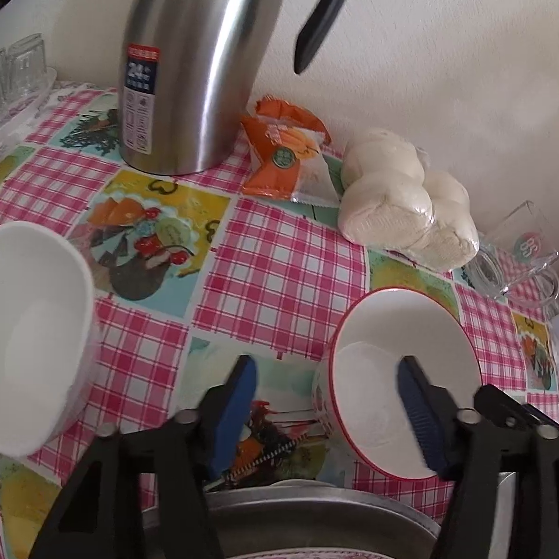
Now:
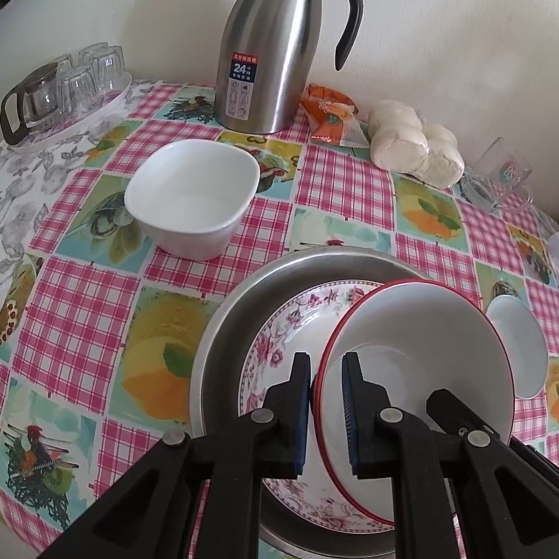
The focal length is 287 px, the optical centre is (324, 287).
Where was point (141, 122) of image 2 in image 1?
[33, 149]
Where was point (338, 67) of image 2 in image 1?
[299, 70]
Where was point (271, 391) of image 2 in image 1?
on the gripper
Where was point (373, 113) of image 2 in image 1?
[353, 146]
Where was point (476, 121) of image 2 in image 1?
[490, 167]
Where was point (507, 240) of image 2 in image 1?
[512, 339]
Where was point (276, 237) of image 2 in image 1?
[155, 398]
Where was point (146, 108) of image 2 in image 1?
[48, 127]
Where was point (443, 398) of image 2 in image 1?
out of view
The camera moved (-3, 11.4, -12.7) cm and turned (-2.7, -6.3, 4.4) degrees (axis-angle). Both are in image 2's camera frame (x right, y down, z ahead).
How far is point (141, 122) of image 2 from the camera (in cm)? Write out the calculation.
In image 1: (33, 149)
Lens distortion: too large to triangulate
Depth by eye: about 30.5 cm
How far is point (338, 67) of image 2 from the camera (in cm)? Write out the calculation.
In image 1: (299, 70)
Lens distortion: too large to triangulate
Depth by eye: about 27.8 cm
